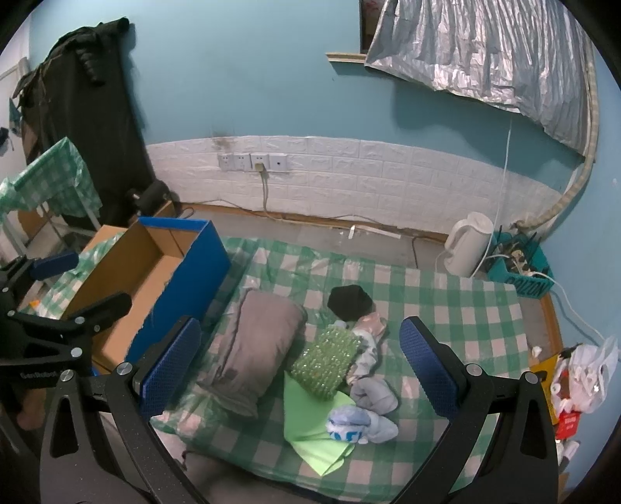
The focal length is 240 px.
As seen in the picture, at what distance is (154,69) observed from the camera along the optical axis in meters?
0.686

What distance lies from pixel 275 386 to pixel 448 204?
0.916 m

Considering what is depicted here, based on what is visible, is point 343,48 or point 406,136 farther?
point 406,136

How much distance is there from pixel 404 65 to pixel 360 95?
0.648ft

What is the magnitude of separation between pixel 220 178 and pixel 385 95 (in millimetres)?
809

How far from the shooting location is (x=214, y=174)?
1060 millimetres

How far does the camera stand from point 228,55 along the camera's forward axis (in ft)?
2.063

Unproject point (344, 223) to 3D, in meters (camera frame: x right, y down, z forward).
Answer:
(0.195, -0.123, 1.054)

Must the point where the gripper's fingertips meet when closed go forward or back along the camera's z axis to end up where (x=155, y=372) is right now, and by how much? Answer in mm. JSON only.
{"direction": "back", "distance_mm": 66}

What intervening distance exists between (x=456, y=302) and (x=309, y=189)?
0.758 m

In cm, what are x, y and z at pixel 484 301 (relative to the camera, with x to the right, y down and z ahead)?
(35.7, 9.8, 35.6)

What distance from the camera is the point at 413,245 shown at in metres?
0.964

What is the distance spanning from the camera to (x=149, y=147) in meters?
1.020

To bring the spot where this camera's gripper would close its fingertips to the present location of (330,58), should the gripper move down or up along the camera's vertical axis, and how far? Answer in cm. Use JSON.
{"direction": "up", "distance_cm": 64.6}

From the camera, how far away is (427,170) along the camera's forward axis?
0.770m

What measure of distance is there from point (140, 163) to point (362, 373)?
1.365 m

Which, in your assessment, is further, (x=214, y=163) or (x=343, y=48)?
(x=214, y=163)

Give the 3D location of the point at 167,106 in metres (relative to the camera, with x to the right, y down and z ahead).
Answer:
(-0.607, -0.665, 0.826)

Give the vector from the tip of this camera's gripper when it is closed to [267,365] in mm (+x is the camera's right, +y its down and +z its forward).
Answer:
(-43, 112, 154)

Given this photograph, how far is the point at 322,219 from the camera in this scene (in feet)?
3.530

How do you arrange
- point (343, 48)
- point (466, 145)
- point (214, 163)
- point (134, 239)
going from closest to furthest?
point (134, 239)
point (343, 48)
point (466, 145)
point (214, 163)

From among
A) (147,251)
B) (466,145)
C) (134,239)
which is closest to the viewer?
(134,239)

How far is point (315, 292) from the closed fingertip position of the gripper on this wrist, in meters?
0.289

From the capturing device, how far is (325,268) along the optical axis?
44.0cm

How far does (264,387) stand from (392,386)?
0.187 m

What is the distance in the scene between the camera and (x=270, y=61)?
630 millimetres

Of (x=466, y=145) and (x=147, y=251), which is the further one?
(x=466, y=145)
